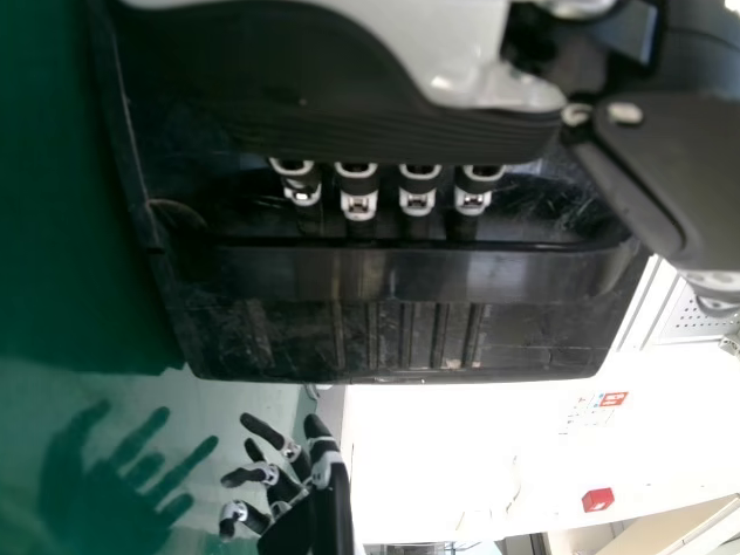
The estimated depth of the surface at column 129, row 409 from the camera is 201 millimetres.
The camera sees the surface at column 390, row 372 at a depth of 241 millimetres.
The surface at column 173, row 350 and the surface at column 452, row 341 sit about 157 millimetres from each other.
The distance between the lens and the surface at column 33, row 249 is 133 millimetres.
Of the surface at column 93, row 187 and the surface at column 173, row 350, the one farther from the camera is the surface at column 173, row 350.
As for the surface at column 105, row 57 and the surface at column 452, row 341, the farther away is the surface at column 452, row 341.
